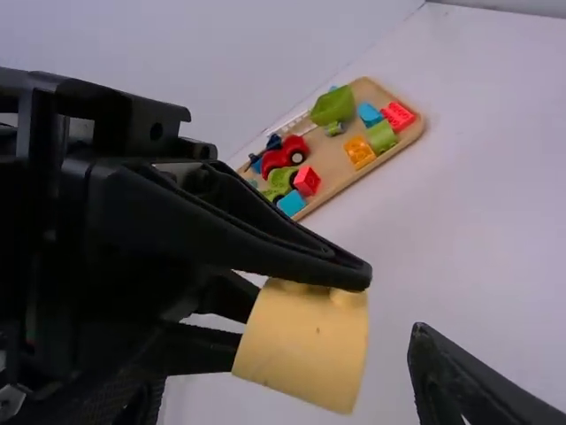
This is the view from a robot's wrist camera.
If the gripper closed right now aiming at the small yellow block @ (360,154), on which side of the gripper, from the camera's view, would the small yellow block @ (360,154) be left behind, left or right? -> Right
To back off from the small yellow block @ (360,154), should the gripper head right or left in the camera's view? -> Left
